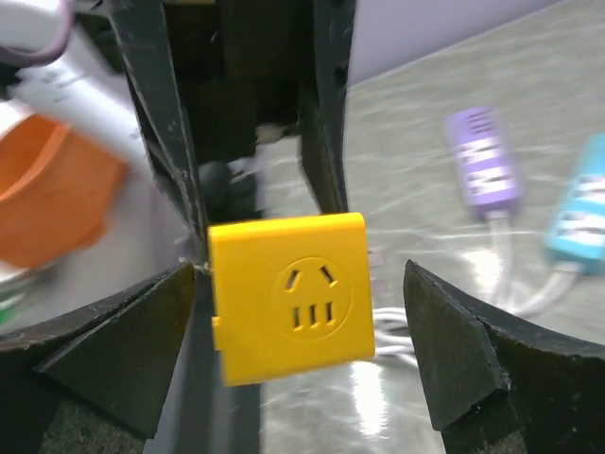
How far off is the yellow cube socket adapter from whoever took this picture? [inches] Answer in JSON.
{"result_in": 5.3}

